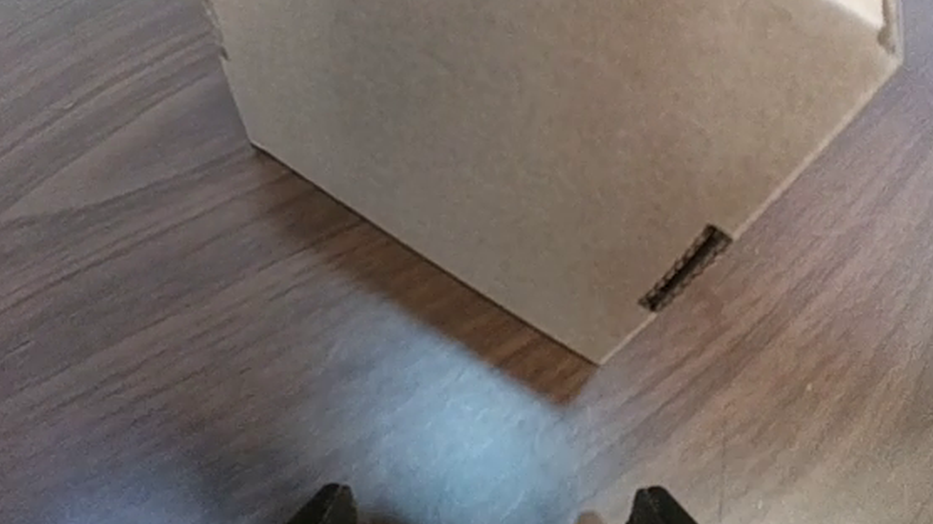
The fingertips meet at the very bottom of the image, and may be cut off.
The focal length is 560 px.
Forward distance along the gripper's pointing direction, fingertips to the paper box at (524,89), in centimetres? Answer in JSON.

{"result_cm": 1.0}

